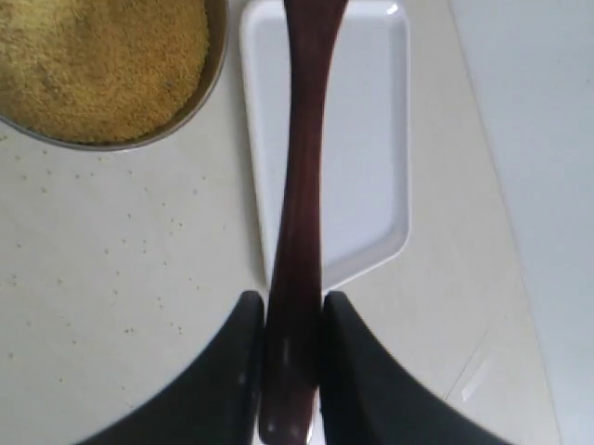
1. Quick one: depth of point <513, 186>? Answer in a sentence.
Point <513, 186> sits about 61.0 cm away.
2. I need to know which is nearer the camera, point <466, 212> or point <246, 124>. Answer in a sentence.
The nearer one is point <246, 124>.
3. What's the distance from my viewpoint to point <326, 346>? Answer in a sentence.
It's 10.0 cm away.
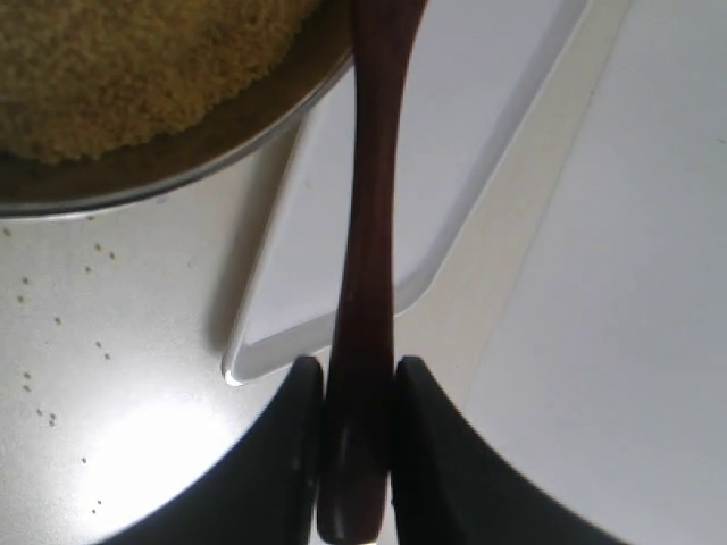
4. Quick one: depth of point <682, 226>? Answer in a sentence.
Point <682, 226> sits about 45.2 cm away.
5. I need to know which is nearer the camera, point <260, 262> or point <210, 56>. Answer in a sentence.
The nearer one is point <210, 56>.
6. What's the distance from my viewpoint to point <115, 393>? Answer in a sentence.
It's 24.9 cm away.
